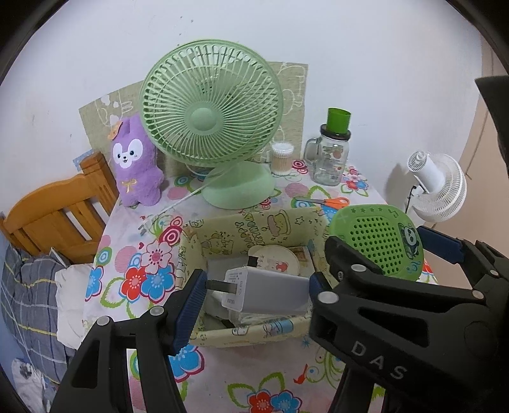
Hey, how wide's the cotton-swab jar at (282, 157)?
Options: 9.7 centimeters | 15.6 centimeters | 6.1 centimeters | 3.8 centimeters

6.1 centimeters

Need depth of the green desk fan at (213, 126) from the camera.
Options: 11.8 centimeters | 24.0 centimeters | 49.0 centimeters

24.0 centimeters

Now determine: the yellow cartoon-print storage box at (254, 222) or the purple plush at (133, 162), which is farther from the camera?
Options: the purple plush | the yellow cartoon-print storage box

the purple plush

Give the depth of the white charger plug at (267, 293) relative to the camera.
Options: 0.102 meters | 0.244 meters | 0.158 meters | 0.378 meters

0.102 meters

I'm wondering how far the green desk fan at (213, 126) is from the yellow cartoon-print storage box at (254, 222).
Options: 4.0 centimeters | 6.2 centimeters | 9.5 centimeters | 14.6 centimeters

14.6 centimeters

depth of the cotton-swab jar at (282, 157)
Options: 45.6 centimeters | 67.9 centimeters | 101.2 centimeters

45.6 centimeters

